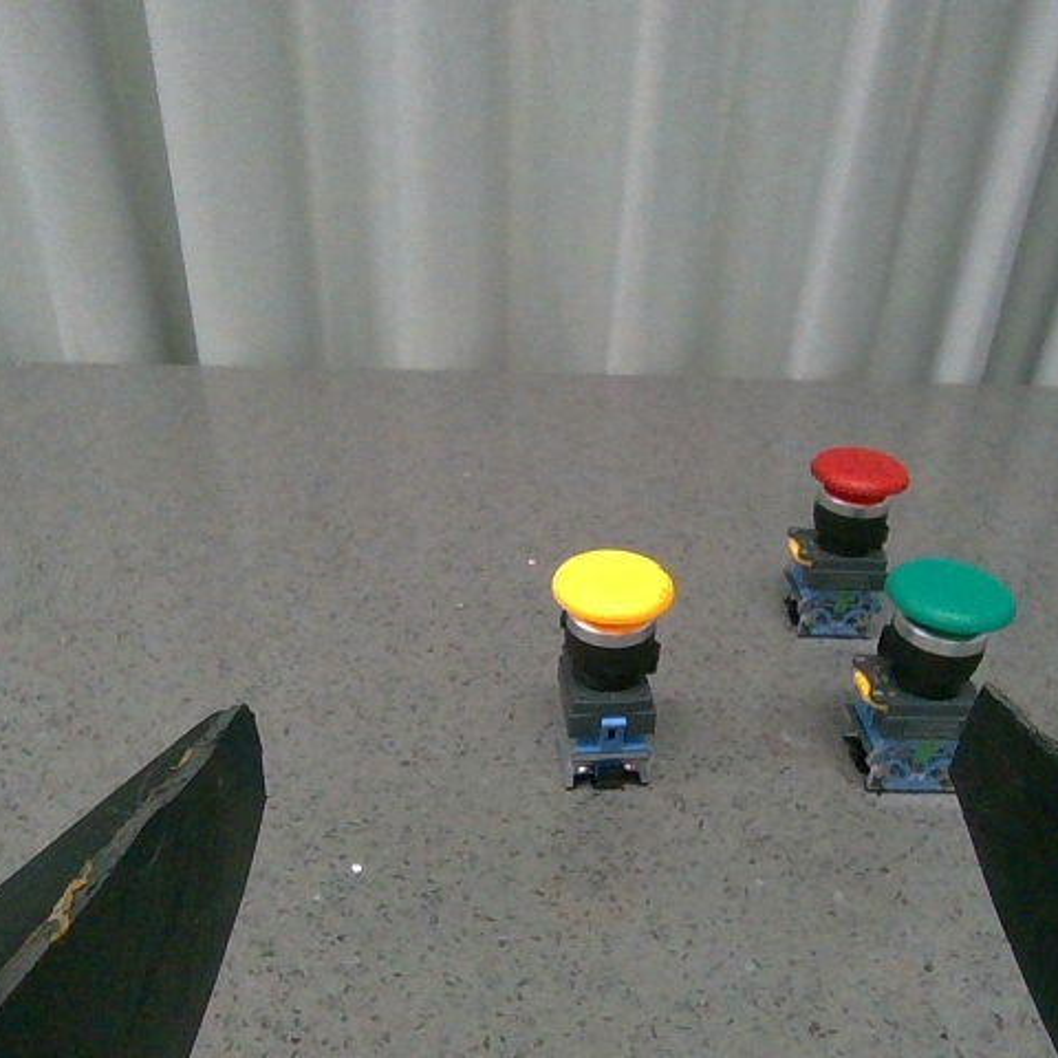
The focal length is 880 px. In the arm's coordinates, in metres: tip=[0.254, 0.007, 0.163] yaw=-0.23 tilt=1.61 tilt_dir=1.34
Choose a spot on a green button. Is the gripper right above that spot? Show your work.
Green button: pixel (924, 699)
Spot straight below the gripper: below the image
Error right in the image ≈ 0.128 m
Error up in the image ≈ 0.149 m
Image right, in the arm's axes = (cos(yaw), sin(yaw)) = (cos(-0.23), sin(-0.23)) = (0.974, -0.228)
Image up, in the arm's axes = (-sin(yaw), cos(yaw)) = (0.228, 0.974)
Move = error right · image right + error up · image up = 0.128 · (0.974, -0.228) + 0.149 · (0.228, 0.974) = (0.159, 0.116) m
Target = tip + move = (0.254, 0.007) + (0.159, 0.116) = (0.413, 0.123) m
Length of the move = √(0.159² + 0.116²) = 0.197 m
Lined up (within 0.02 m)? 0.197 ≥ 0.02, so no
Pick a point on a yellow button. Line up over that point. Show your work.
Yellow button: pixel (611, 662)
Spot straight below the gripper: below the image
Error right in the image ≈ 0.024 m
Error up in the image ≈ 0.151 m
Image right, in the arm's axes = (cos(yaw), sin(yaw)) = (cos(-0.23), sin(-0.23)) = (0.974, -0.228)
Image up, in the arm's axes = (-sin(yaw), cos(yaw)) = (0.228, 0.974)
Move = error right · image right + error up · image up = 0.024 · (0.974, -0.228) + 0.151 · (0.228, 0.974) = (0.058, 0.142) m
Target = tip + move = (0.254, 0.007) + (0.058, 0.142) = (0.312, 0.149) m
Length of the move = √(0.058² + 0.142²) = 0.153 m
Lined up already (within 0.02 m)? 0.153 ≥ 0.02, so no
